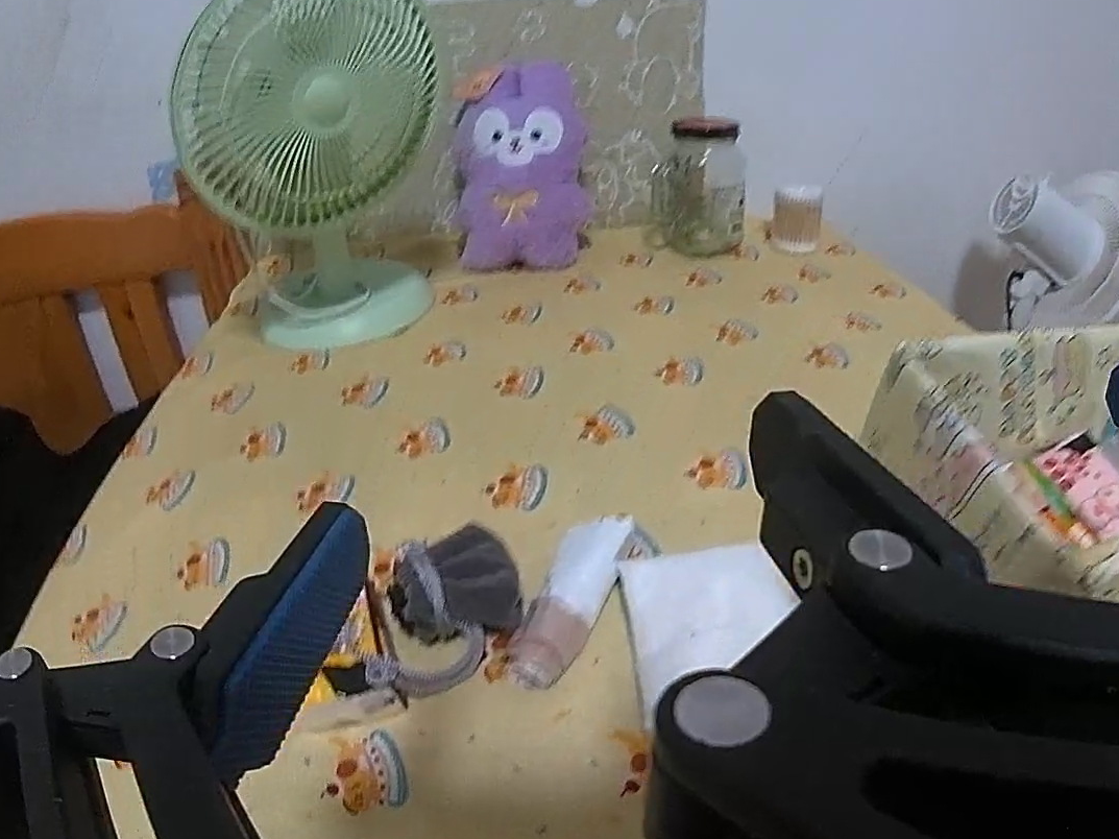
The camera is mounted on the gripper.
(1) If a divider were set up midway between the purple plush toy near [521, 135] and the small bottle near [701, 176], which compartment would the purple plush toy near [521, 135] end up in, from the camera's view: left or right?
Solution: left
(2) If the purple plush toy near [521, 135] and the small bottle near [701, 176] swapped places, which way would the purple plush toy near [521, 135] have to move across the image, right or left?
Solution: right
